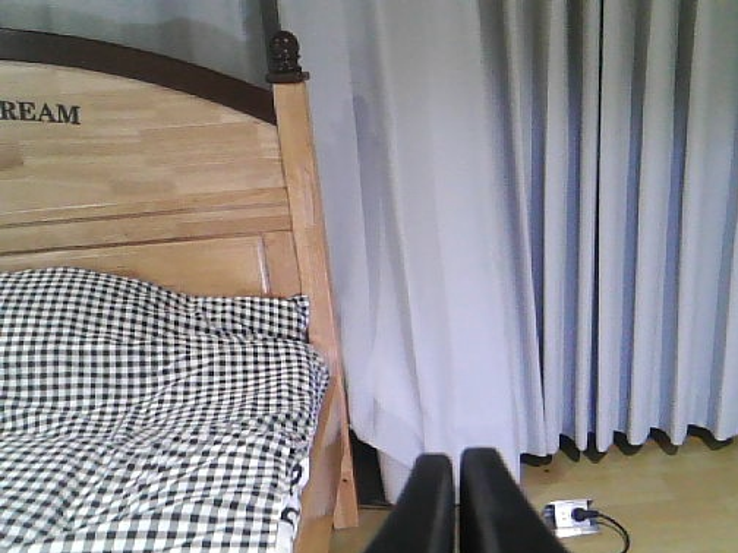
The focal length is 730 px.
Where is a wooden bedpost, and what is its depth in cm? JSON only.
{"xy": [287, 79], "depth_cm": 142.1}
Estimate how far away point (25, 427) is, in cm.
111.7
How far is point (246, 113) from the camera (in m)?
1.46
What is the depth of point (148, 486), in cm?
91.2
